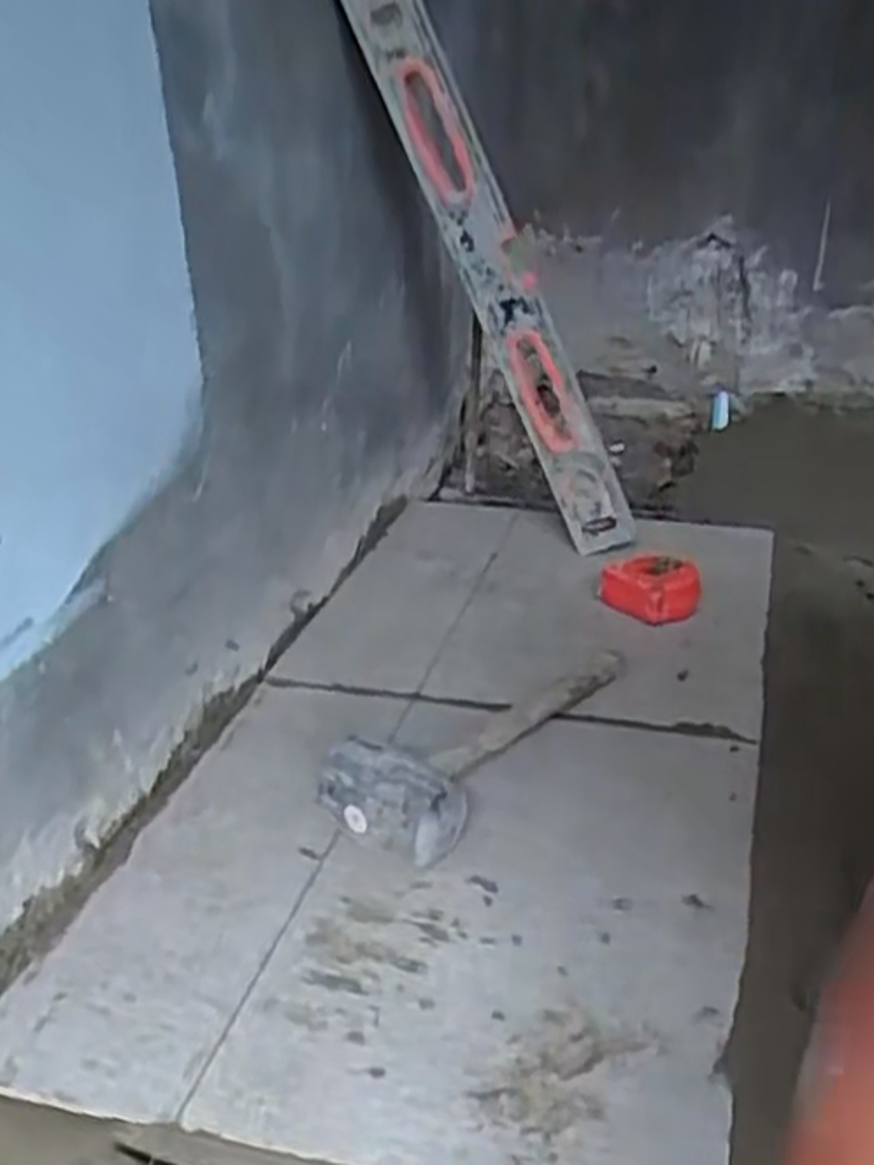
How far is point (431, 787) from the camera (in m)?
0.764
